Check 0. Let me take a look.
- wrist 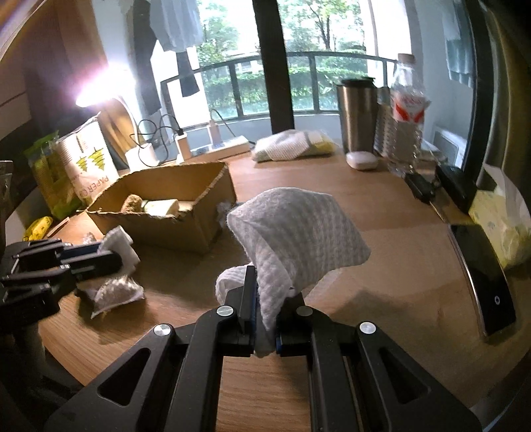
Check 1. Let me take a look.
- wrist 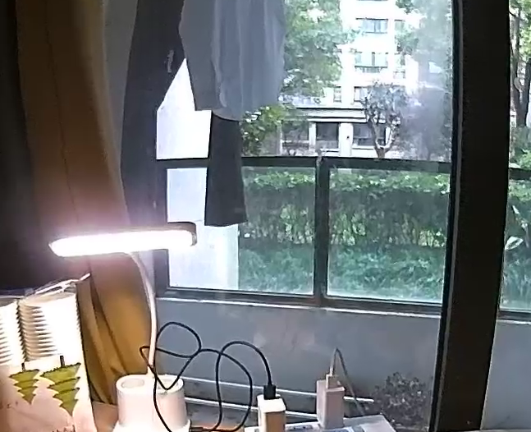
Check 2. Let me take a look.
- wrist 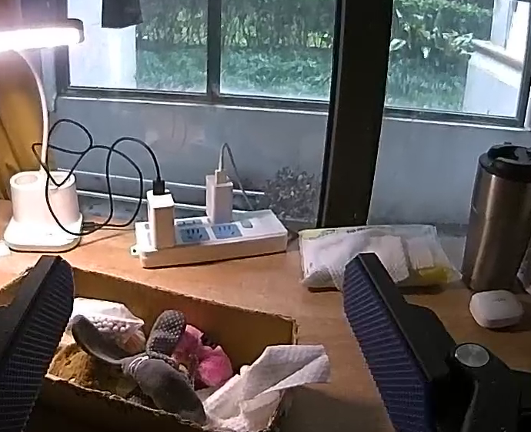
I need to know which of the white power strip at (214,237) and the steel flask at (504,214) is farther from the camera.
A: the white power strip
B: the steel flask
A
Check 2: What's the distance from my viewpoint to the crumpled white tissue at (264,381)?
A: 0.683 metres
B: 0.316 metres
B
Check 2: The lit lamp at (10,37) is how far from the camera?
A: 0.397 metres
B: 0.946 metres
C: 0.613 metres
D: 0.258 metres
A
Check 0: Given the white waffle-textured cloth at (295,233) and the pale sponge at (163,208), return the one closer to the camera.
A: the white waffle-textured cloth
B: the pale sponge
A
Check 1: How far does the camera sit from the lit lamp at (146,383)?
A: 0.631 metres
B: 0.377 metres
A
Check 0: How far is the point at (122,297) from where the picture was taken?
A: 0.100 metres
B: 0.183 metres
B
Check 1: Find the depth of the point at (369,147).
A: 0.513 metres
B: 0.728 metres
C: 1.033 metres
B
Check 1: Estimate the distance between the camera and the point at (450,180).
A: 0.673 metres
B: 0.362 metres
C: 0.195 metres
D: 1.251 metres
A
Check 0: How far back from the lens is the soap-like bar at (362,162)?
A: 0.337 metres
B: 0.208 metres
A
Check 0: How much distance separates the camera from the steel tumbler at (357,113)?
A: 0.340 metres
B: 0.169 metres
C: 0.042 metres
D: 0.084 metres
A
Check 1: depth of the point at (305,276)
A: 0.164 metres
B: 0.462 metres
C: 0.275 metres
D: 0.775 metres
D
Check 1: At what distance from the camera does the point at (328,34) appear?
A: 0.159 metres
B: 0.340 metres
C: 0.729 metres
C
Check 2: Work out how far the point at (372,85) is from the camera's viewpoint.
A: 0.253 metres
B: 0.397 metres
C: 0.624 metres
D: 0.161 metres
C
